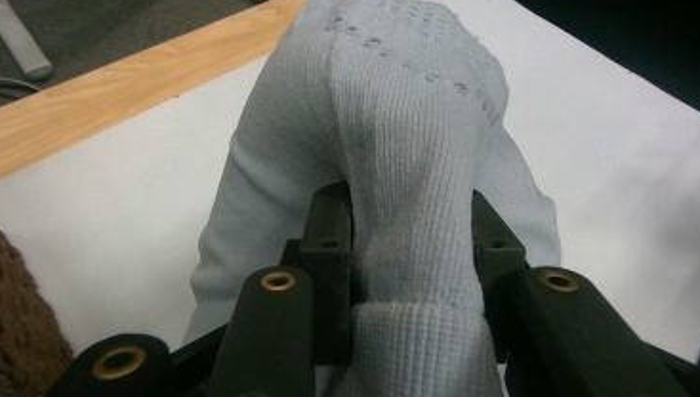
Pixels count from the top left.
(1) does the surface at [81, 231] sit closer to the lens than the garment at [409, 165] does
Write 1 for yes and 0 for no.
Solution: 0
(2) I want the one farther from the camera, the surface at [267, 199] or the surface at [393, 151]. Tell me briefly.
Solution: That's the surface at [267, 199].
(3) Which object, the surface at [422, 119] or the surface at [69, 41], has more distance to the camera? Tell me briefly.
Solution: The surface at [69, 41], I'd say.
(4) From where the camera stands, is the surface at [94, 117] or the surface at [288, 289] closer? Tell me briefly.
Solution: That would be the surface at [288, 289].
